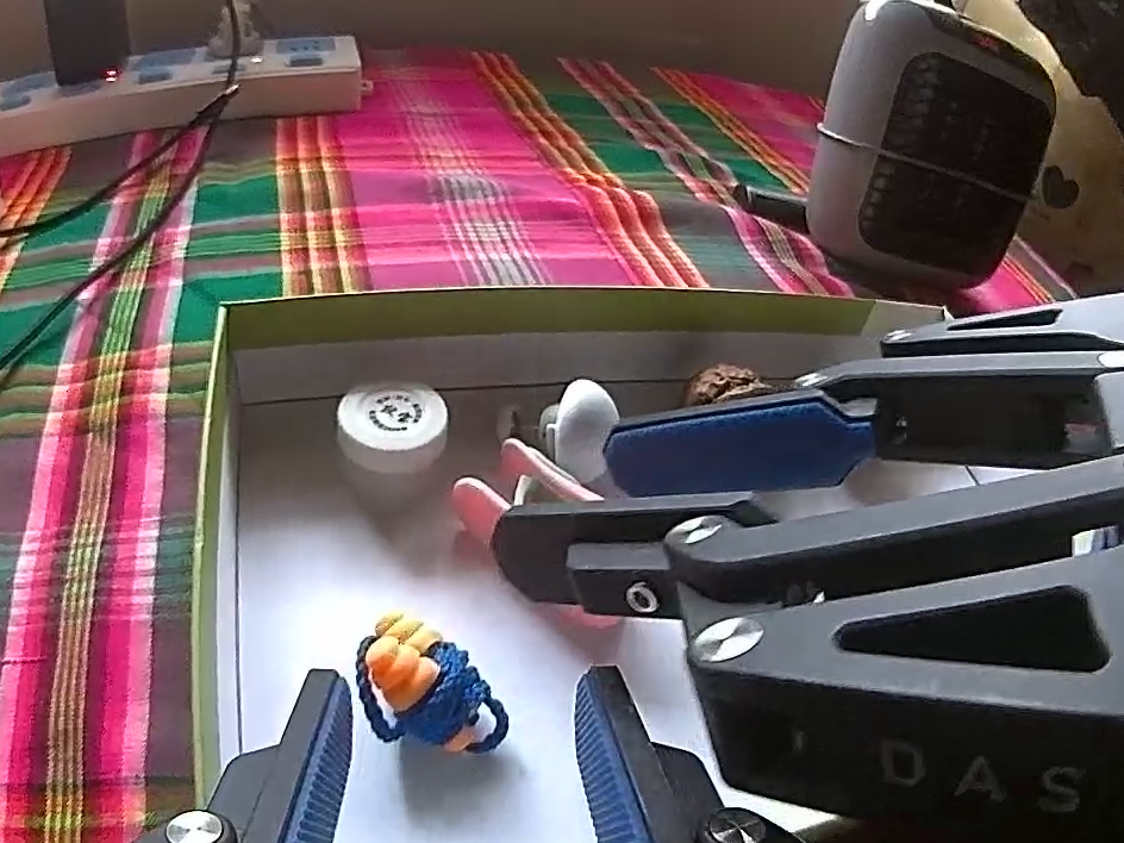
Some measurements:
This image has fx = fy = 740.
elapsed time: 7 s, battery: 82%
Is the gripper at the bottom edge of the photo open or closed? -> Open
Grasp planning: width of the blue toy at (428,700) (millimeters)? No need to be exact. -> Just about 26 millimeters.
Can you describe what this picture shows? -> Black robot grippers with blue pads reach into a shallow box holding a few small objects, set on a brightly coloured plaid cloth with a white power strip behind it.
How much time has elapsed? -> The elapsed time is 7 s.
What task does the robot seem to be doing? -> Picking up small objects in a box
